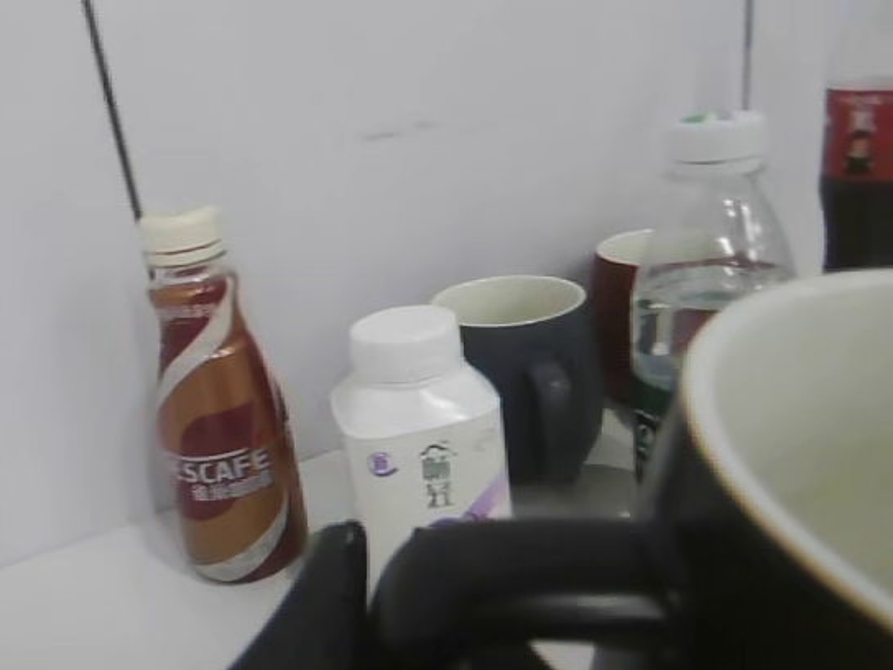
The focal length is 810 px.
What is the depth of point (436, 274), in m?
0.468
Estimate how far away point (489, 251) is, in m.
0.479
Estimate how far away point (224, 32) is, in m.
0.377
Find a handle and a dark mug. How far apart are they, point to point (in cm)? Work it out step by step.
Handle: pixel (551, 382), depth ≈ 34.8 cm
Dark mug: pixel (525, 325), depth ≈ 36.5 cm
Gap across the image ≈ 2.7 cm
Depth gap = 36.5 - 34.8 = 1.7 cm
Total distance = √(gap across the image² + depth gap²) = √(2.7² + 1.7²) = 3.2 cm
